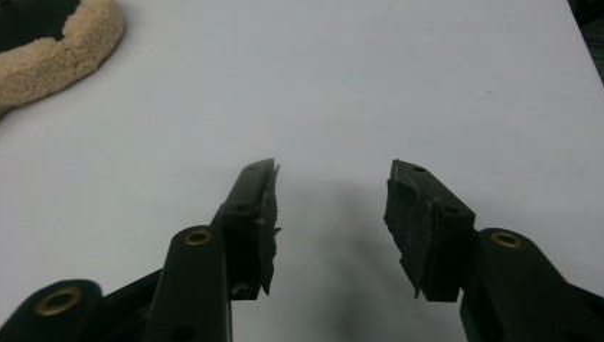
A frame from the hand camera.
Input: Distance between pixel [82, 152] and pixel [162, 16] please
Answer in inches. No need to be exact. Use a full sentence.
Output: In the real scene, pixel [82, 152] and pixel [162, 16] are separated by 6 inches, point to point.
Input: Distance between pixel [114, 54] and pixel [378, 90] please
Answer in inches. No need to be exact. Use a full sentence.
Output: In the real scene, pixel [114, 54] and pixel [378, 90] are separated by 8 inches, point to point.
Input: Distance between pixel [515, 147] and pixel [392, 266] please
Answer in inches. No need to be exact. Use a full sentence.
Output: In the real scene, pixel [515, 147] and pixel [392, 266] are separated by 4 inches, point to point.
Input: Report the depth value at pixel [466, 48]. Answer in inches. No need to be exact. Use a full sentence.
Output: The z-distance from the camera to pixel [466, 48] is 8 inches.
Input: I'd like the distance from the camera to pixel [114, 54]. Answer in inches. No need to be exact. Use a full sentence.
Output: The depth at pixel [114, 54] is 9 inches.
